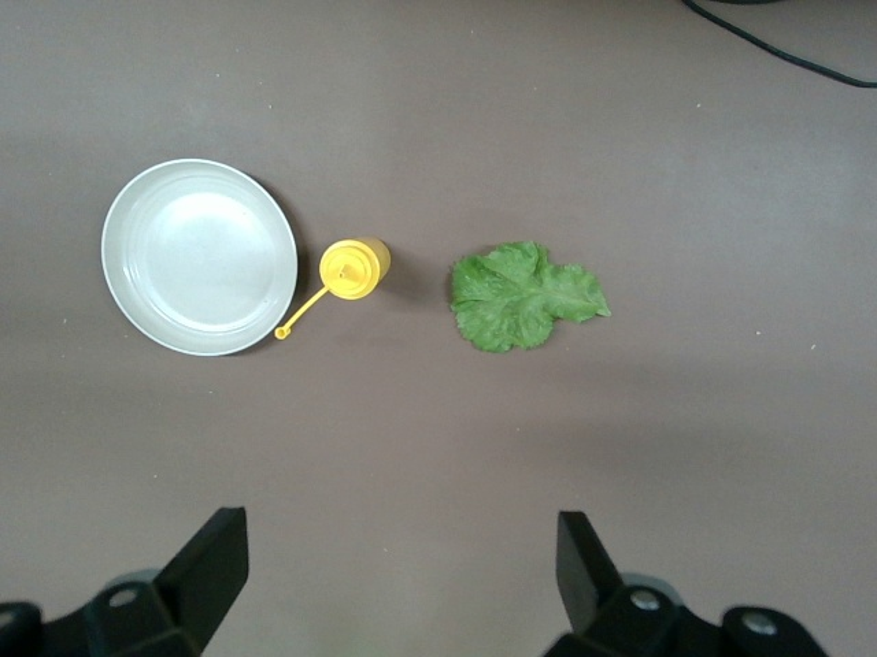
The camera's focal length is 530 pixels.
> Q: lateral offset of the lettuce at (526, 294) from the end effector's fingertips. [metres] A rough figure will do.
Right by 0.10 metres
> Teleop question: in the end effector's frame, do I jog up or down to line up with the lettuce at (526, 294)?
Up
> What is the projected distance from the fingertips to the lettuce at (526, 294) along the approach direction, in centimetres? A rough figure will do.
40 centimetres
